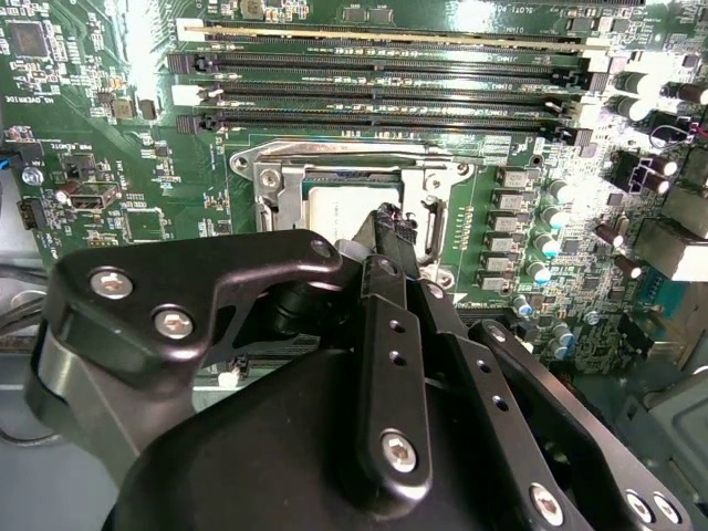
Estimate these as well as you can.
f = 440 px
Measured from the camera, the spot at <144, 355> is 65 millimeters away.
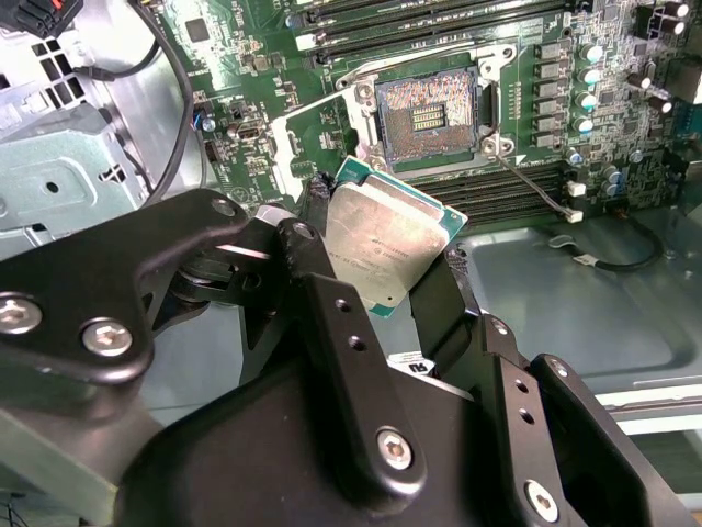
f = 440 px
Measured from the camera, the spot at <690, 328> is 218 millimeters away.
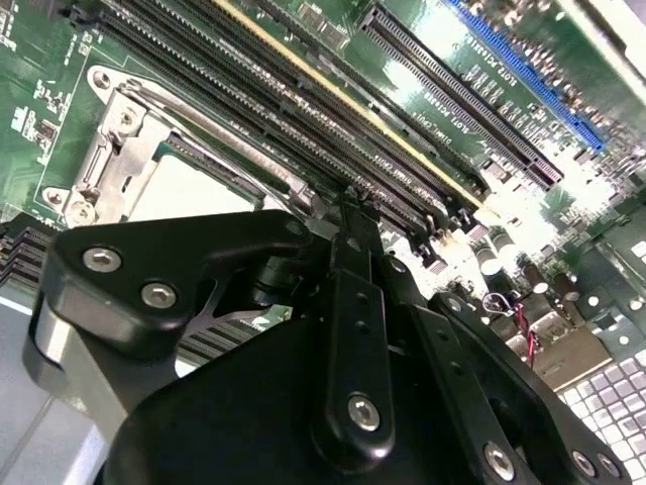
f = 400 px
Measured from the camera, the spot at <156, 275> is 75 millimeters away.
